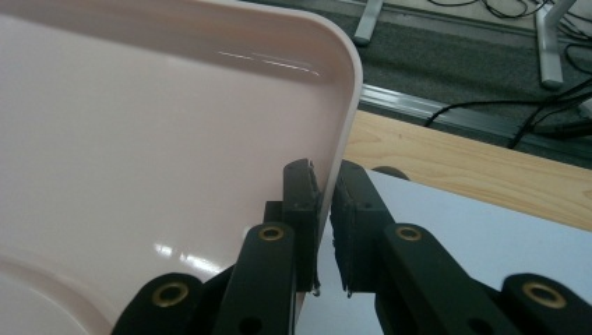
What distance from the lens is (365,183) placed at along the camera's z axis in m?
0.091

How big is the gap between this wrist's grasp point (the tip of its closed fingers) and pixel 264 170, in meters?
0.056

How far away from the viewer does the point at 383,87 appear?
1196 mm

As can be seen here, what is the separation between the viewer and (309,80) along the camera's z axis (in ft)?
0.542

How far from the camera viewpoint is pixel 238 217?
15.9 centimetres

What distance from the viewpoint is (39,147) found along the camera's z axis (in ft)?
0.595

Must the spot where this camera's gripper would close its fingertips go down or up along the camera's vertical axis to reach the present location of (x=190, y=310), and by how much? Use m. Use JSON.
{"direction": "down", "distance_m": 0.018}

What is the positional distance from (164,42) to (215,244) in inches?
4.83

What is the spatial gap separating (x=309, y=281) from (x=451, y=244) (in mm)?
210

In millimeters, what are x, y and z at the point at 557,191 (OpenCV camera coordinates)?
(253, 24, 290)

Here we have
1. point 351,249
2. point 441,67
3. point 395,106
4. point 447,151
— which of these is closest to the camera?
point 351,249

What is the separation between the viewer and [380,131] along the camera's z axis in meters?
0.324

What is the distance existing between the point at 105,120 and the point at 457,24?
1.580 meters

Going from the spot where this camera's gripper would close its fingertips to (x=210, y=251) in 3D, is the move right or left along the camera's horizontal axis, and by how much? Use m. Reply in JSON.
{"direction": "left", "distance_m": 0.053}

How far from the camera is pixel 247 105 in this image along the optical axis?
17.0cm

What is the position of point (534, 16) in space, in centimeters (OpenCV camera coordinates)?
(108.9, -68.9, 137.5)

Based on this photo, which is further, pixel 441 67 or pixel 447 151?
pixel 441 67

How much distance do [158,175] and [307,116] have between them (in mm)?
89

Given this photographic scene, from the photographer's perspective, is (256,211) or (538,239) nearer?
(256,211)

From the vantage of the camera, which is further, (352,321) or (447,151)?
(447,151)

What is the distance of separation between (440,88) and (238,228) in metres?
1.248

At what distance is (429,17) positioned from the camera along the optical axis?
138.2 centimetres

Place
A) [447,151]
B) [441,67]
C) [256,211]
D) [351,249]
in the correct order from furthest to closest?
[441,67] > [447,151] > [256,211] > [351,249]

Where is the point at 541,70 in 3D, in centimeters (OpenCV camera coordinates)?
(98.7, -38.8, 121.0)

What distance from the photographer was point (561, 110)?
3.735ft

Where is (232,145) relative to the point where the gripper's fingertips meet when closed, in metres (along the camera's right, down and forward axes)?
(-0.043, -0.018, 0.055)

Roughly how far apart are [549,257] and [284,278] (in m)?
0.280
